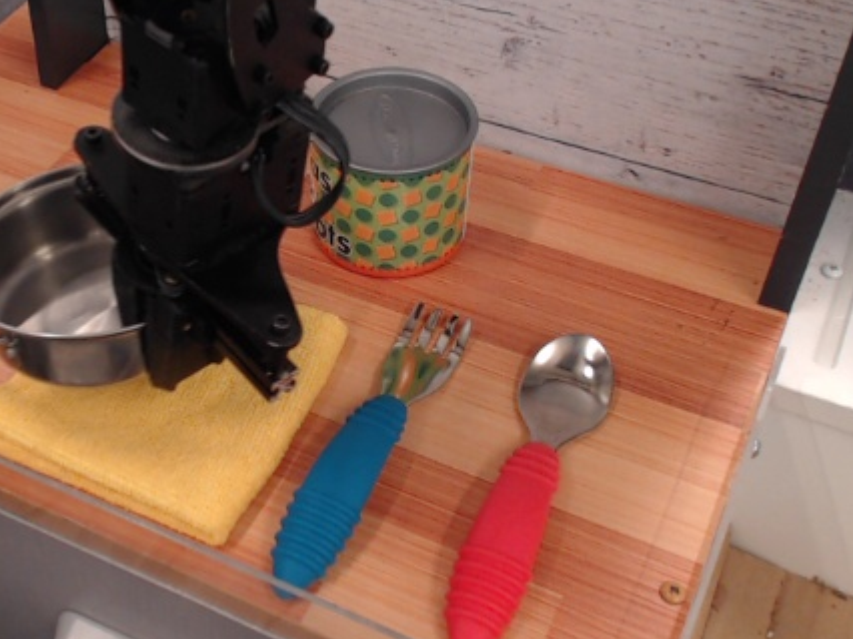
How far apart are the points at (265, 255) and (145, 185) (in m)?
0.041
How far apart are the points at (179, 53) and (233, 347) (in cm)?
10.0
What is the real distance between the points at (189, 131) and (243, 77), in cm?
2.6
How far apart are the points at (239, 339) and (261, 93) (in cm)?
8.4
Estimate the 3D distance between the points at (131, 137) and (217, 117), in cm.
2.5
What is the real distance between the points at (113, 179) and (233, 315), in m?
0.062
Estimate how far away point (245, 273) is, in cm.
35.2
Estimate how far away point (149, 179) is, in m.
0.337
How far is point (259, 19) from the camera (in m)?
0.282
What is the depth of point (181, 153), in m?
0.316
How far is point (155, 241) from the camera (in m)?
0.354
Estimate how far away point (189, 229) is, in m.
0.337
